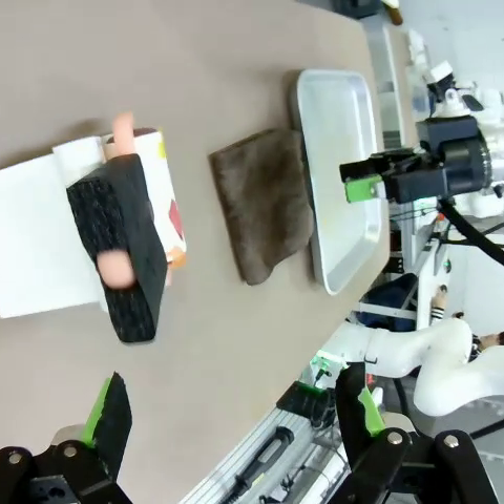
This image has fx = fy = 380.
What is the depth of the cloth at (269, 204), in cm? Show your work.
Real span ≈ 16.5 cm
Edge pixels: (252, 136), (283, 260)
Span in pixels = sqrt((283 - 252)^2 + (260 - 136)^2) = 128 px
Distance = focal length * real span / span in pixels = 380 * 16.5 / 128 = 49.0 cm
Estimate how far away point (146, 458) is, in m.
0.377
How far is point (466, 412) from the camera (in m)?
2.686
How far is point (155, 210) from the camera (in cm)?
28.3
